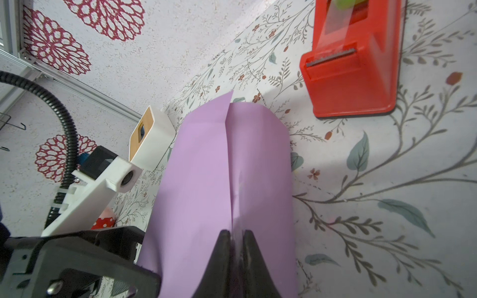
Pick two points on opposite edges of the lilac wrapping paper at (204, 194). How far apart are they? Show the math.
Real span: about 13.5 cm
Edges: (157, 194), (291, 194)
Apparent span = 291 - 157 = 134 px
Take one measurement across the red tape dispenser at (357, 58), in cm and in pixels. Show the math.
Real span: about 7.4 cm
Edges: (301, 58), (399, 58)
Apparent span = 399 - 301 = 98 px
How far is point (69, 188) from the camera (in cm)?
16.8
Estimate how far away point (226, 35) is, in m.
0.461
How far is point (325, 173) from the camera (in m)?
0.151
